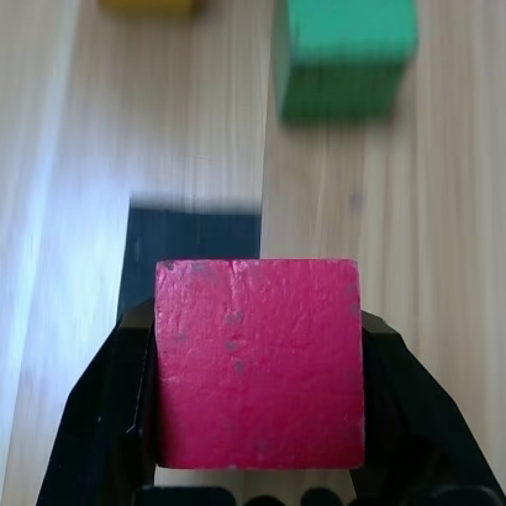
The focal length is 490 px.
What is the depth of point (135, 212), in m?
0.184
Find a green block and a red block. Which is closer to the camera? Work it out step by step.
Green block: at (343, 52), depth ≈ 16.2 cm
Red block: at (258, 337), depth ≈ 9.8 cm
Depths: 9.8 < 16.2
Closer to the camera: red block
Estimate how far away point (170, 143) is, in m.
0.190
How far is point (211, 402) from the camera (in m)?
0.097
